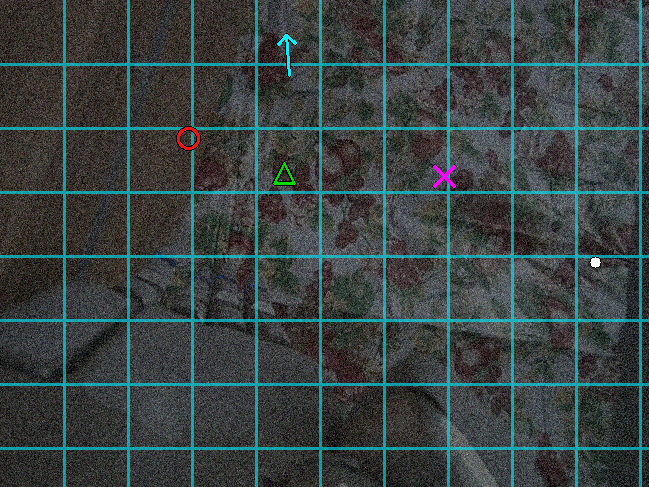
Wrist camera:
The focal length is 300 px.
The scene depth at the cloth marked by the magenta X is 0.573 m.
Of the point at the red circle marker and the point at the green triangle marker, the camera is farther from the point at the green triangle marker.
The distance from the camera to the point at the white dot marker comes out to 0.659 m.
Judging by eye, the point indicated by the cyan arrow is 0.515 m from the camera.
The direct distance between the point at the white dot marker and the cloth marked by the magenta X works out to 0.342 m.
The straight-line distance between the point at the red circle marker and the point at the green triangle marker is 0.184 m.
